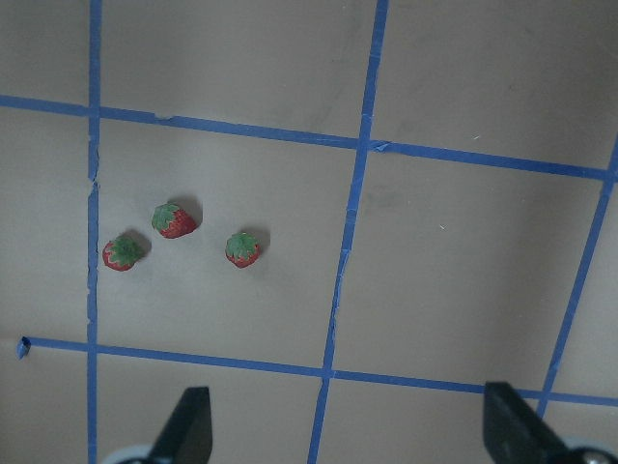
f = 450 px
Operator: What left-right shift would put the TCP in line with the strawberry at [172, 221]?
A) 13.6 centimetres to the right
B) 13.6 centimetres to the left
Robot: B)
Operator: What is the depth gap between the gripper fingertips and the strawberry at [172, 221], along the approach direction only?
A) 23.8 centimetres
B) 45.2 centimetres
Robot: A)
